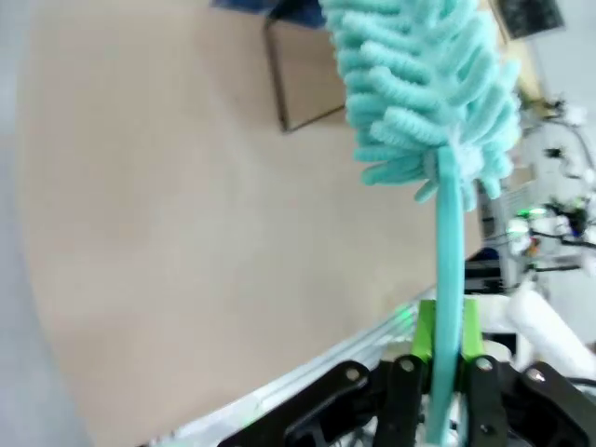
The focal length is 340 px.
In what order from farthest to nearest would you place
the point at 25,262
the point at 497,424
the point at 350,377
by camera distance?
the point at 25,262 > the point at 350,377 > the point at 497,424

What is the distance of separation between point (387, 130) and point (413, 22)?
0.056 m

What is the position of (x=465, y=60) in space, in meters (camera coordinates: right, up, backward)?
(0.066, 0.074, -0.113)

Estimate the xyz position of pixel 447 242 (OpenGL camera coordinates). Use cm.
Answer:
(5.2, -0.1, -11.5)

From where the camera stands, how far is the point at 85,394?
11.73 inches

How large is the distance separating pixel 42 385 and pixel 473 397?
391 mm

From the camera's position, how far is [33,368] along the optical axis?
0.253 m

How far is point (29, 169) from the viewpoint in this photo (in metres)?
0.271

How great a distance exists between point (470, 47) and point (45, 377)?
1.449ft

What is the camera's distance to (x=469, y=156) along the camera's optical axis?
12.2 cm

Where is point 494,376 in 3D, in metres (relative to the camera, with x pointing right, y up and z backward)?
(0.059, -0.043, -0.088)

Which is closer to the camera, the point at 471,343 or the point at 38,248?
the point at 471,343

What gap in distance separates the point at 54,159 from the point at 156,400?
0.321m

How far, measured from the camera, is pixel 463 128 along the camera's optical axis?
117mm

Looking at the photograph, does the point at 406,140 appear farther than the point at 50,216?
No

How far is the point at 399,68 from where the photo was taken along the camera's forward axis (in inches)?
4.67

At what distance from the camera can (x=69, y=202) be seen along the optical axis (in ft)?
1.028

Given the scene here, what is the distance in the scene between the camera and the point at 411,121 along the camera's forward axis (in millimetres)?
113

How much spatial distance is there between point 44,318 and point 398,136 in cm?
37.0

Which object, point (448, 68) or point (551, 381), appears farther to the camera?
point (448, 68)

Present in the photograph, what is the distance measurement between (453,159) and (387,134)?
2.7 centimetres

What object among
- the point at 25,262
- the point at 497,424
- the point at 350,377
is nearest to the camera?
the point at 497,424

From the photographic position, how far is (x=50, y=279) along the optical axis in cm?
28.9
